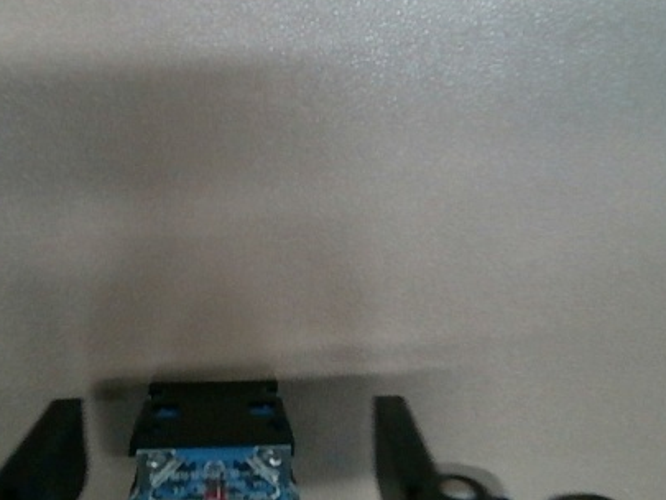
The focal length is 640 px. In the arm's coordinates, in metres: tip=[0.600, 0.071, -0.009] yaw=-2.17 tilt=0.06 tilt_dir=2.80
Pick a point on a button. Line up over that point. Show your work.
Button: pixel (212, 482)
Where the gripper would land: (228, 420)
Error right in the picture: about -0.001 m
Error up in the picture: about 0.004 m
Picture right, in the arm's axes = (cos(yaw), sin(yaw)) = (cos(-2.17), sin(-2.17)) = (-0.564, -0.826)
Picture up, in the arm's axes = (-sin(yaw), cos(yaw)) = (0.826, -0.564)
Move = error right * picture right + error up * picture up = -0.001 * (-0.564, -0.826) + 0.004 * (0.826, -0.564) = (0.004, -0.001) m
New position = tip + move = (0.600, 0.071) + (0.004, -0.001) = (0.604, 0.070) m
Distance to move = sqrt(0.004^2 + (-0.001)^2) = 0.004 m
Lined up before the move (within 0.02 m)? 0.004 < 0.02, so yes
